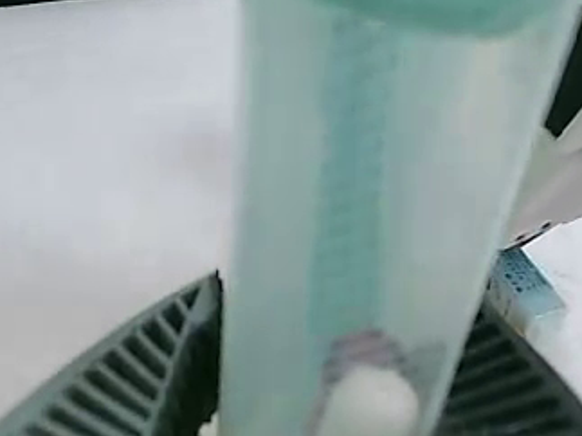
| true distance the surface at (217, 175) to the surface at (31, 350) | 10.5 cm. |
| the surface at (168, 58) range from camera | 40.6 cm. |
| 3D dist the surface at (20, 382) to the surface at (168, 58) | 19.4 cm. |
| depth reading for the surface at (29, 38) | 42.1 cm. |
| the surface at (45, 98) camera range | 38.2 cm. |
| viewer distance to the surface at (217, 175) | 34.1 cm. |
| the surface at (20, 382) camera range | 26.8 cm. |
